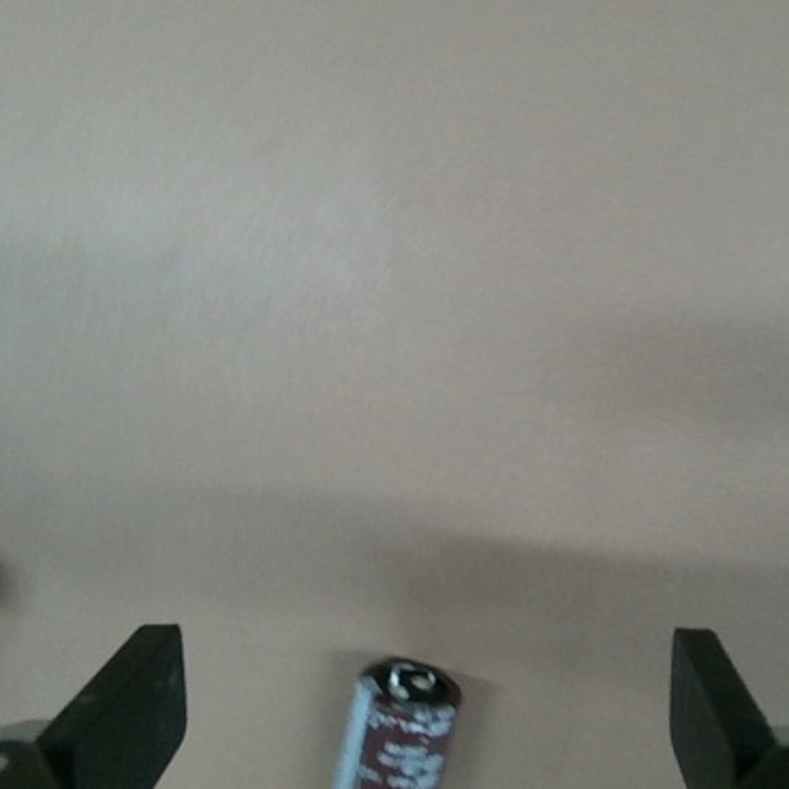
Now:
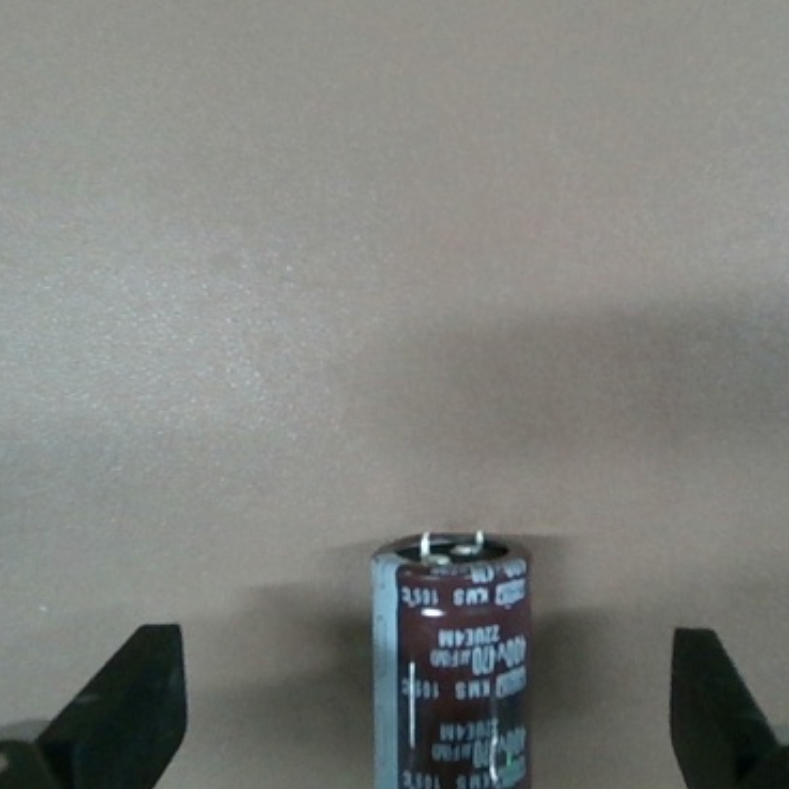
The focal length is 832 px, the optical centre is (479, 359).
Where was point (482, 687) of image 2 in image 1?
[406, 782]
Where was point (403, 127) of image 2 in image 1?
[445, 384]
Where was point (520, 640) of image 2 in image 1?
[438, 756]
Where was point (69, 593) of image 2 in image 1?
hidden
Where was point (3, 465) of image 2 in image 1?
[133, 540]
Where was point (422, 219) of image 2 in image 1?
[444, 450]
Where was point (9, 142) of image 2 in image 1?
[179, 328]
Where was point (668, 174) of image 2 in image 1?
[620, 461]
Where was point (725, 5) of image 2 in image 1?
[690, 354]
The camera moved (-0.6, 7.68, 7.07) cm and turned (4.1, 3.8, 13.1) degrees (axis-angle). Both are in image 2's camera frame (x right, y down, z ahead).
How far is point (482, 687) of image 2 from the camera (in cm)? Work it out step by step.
In image 1: (406, 782)
Lens distortion: small
With the camera's turn undone = (406, 782) rotated by (-4.1, -3.8, -13.1) degrees = (456, 874)
Shift in y = 874 - 687 = 187 px
Pixels from centre = 874 - 359 = 515 px
Depth = (focal length * move down - pixels from centre * move ahead) / shift = (832 * 7.68 - 515 * 7.07) / 187 = (6389.76 - 3641.05) / 187 = 2748.71 / 187 = 14.7 cm
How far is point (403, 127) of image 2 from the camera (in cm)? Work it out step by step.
In image 1: (445, 384)
Lens distortion: small
With the camera's turn undone = (445, 384) rotated by (-4.1, -3.8, -13.1) degrees = (403, 457)
Shift in y = 457 - 127 = 330 px
Pixels from centre = 457 - 359 = 98 px
Depth = (focal length * move down - pixels from centre * move ahead) / shift = (832 * 7.68 - 98 * 7.07) / 330 = (6389.76 - 692.86) / 330 = 5696.9 / 330 = 17.3 cm
